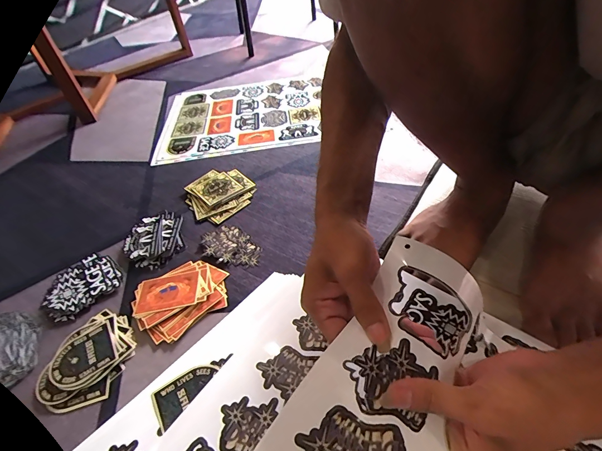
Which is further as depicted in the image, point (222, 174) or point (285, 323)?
point (222, 174)

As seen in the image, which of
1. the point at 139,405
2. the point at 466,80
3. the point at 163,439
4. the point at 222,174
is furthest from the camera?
the point at 222,174

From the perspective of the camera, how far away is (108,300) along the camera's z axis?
1.381 ft

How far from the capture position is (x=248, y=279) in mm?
426

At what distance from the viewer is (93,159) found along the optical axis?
0.683 m

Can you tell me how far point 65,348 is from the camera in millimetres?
368

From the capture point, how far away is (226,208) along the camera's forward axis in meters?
0.522

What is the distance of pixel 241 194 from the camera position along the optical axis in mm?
539

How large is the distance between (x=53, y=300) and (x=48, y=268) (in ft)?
0.241

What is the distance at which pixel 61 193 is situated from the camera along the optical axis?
22.03 inches

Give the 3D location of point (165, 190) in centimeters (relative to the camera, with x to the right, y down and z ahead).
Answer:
(-24.6, -6.3, 58.5)

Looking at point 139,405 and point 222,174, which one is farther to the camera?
point 222,174

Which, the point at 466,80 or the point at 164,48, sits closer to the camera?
the point at 466,80

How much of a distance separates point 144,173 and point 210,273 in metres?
0.310

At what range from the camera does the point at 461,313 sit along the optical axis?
0.343 m

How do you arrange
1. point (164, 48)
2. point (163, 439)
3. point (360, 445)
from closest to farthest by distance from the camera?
point (360, 445) < point (163, 439) < point (164, 48)

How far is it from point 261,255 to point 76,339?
0.240 meters

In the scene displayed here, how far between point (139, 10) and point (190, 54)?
25.00 inches

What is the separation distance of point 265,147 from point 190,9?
116.5 cm

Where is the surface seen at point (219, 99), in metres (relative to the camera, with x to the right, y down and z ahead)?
(-0.207, -0.320, 0.813)

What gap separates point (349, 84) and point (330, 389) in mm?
296

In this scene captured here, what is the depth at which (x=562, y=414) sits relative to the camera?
0.187 meters

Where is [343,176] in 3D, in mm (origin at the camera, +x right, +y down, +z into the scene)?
(42, -48, 316)
